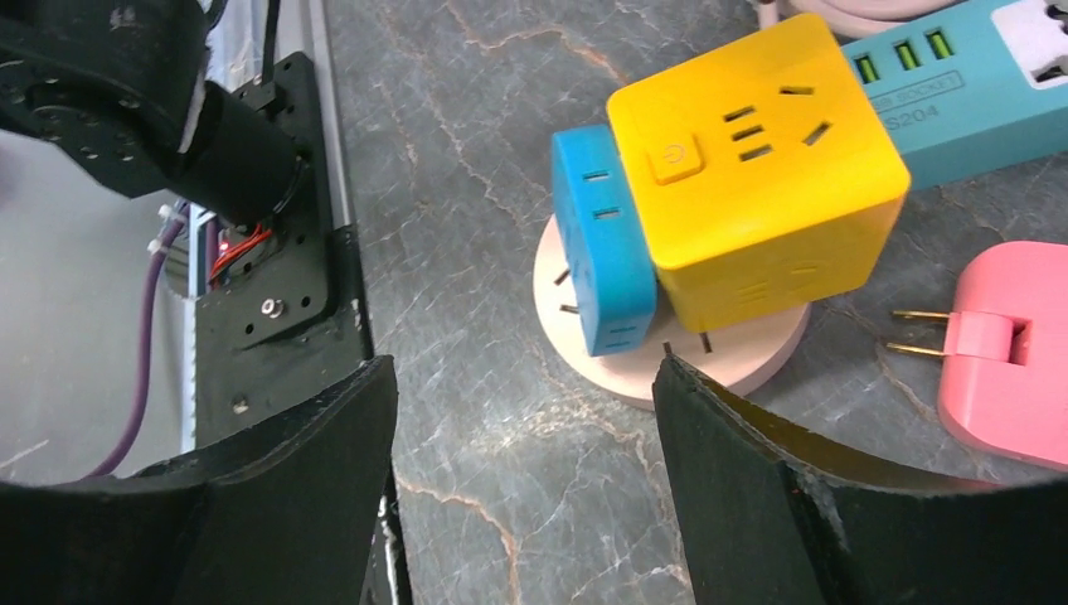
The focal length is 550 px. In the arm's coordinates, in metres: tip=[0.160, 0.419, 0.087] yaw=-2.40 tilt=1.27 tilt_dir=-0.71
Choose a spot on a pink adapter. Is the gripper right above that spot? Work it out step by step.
Pink adapter: at (1006, 352)
Spot straight below the gripper: (599, 410)
Offset right in the picture ~ 0.130 m
Offset up in the picture ~ 0.006 m
Picture right, in the arm's axes = (cos(yaw), sin(yaw)) = (cos(-2.40), sin(-2.40)) = (-0.737, -0.675)
Picture up, in the arm's axes = (-sin(yaw), cos(yaw)) = (0.675, -0.737)
Move = offset right * picture right + offset up * picture up = 0.130 * (-0.737, -0.675) + 0.006 * (0.675, -0.737) = (-0.092, -0.092) m
Goal = tip + move = (0.160, 0.419) + (-0.092, -0.092) = (0.068, 0.327) m
Length of the move = sqrt((-0.092)**2 + (-0.092)**2) = 0.130 m
Lined up (within 0.02 m)? 0.130 >= 0.02, so no
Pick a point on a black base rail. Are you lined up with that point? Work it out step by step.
Black base rail: at (277, 303)
Spot straight below the gripper: (599, 410)
Offset right in the picture ~ -0.174 m
Offset up in the picture ~ 0.067 m
Picture right, in the arm's axes = (cos(yaw), sin(yaw)) = (cos(-2.40), sin(-2.40)) = (-0.737, -0.675)
Picture up, in the arm's axes = (-sin(yaw), cos(yaw)) = (0.675, -0.737)
Move = offset right * picture right + offset up * picture up = -0.174 * (-0.737, -0.675) + 0.067 * (0.675, -0.737) = (0.173, 0.068) m
Goal = tip + move = (0.160, 0.419) + (0.173, 0.068) = (0.333, 0.487) m
Length of the move = sqrt(0.173**2 + 0.068**2) = 0.186 m
Lined up (within 0.02 m)? 0.186 >= 0.02, so no
